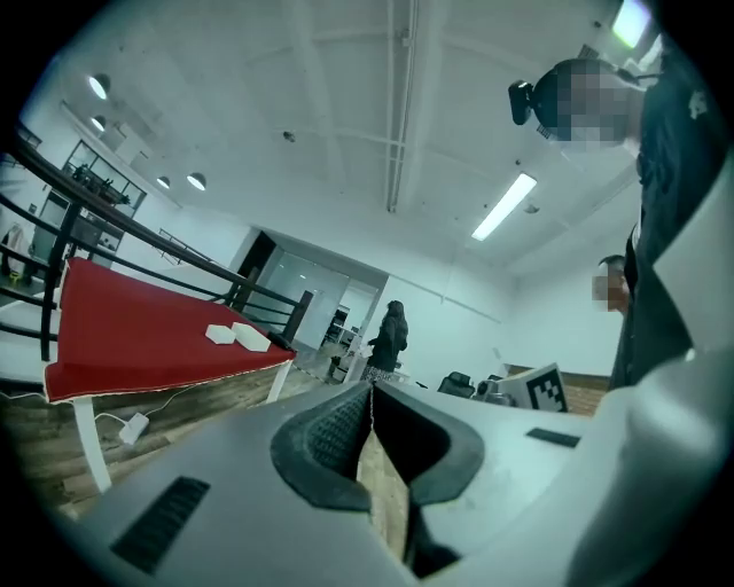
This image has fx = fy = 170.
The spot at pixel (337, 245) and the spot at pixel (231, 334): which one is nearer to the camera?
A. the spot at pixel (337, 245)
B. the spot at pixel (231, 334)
B.
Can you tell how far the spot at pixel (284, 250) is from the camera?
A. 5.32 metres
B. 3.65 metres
A.
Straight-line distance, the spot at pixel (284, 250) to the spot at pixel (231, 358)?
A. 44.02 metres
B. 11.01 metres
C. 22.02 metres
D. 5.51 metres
D.
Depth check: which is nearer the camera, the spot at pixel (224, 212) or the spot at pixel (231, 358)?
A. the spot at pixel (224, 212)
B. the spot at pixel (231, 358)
B.
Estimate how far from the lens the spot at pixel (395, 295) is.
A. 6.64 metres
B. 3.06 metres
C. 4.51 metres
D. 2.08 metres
B.
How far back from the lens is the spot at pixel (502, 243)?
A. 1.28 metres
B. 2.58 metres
B.
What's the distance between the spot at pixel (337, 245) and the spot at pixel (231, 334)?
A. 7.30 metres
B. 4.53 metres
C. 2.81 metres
C.
